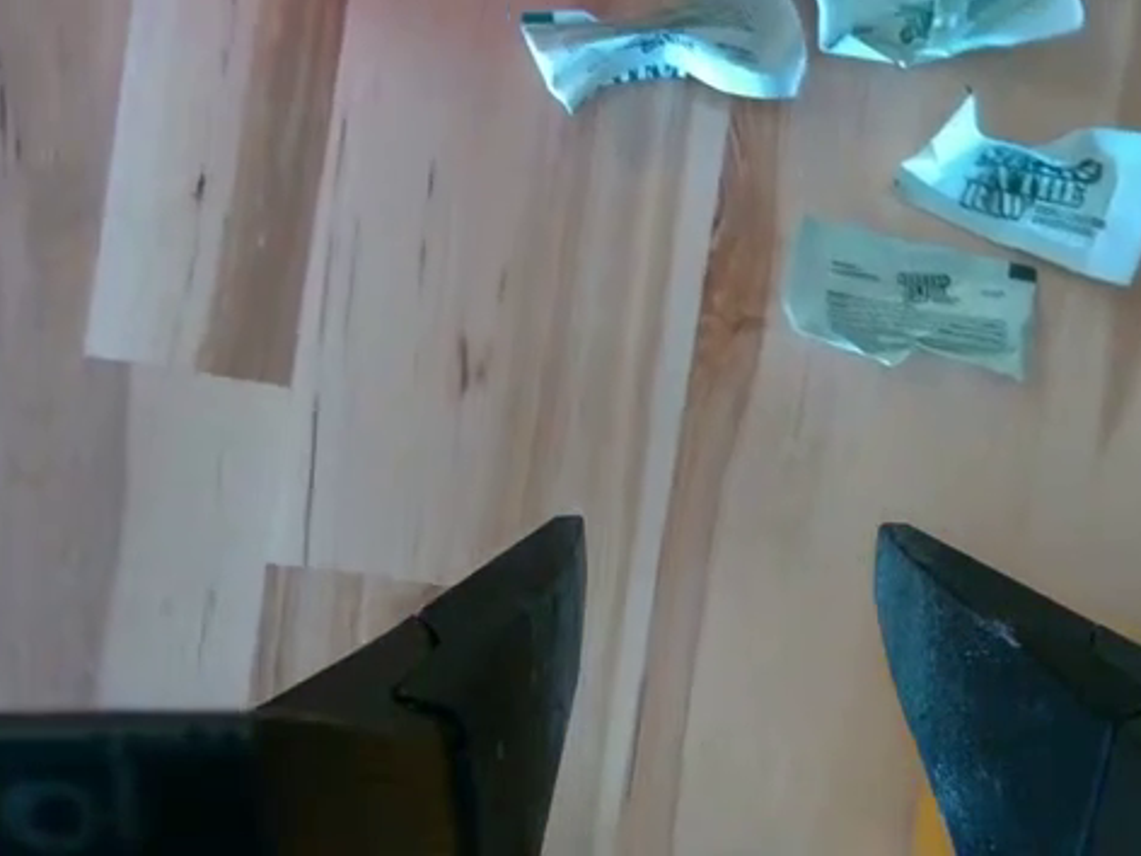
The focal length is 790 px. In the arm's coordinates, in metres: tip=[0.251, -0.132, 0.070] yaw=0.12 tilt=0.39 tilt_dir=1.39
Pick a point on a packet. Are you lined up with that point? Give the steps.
Packet: at (1060, 199)
Spot straight below the gripper: (679, 517)
Gap right in the image ≈ 0.091 m
Gap up in the image ≈ 0.075 m
Image right, in the arm's axes = (cos(yaw), sin(yaw)) = (cos(0.12), sin(0.12)) = (0.993, 0.120)
Image up, in the arm's axes = (-sin(yaw), cos(yaw)) = (-0.120, 0.993)
Move = gap right × image right + gap up × image up = 0.091 × (0.993, 0.120) + 0.075 × (-0.120, 0.993) = (0.081, 0.085) m
New position = tip + move = (0.251, -0.132) + (0.081, 0.085) = (0.332, -0.047) m
Distance to move = √(0.081² + 0.085²) = 0.117 m
Lined up (within 0.02 m)? 0.117 ≥ 0.02, so no
